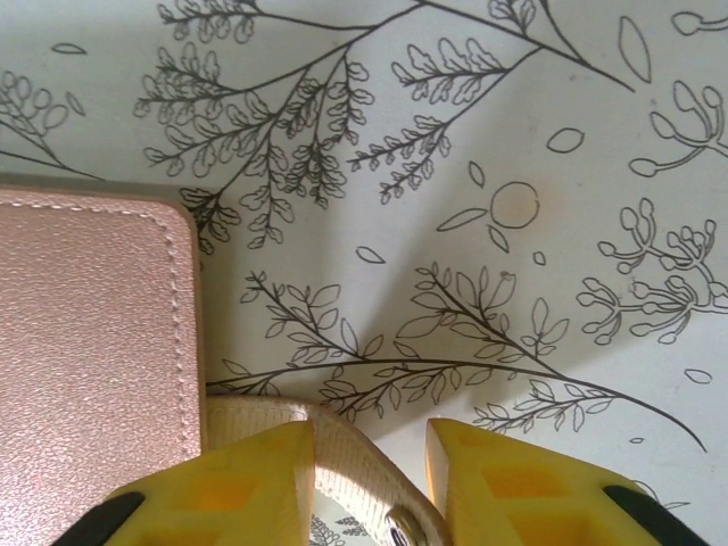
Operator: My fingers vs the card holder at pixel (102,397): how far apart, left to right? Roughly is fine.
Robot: Left by 5 cm
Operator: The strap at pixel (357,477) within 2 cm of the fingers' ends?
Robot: Yes
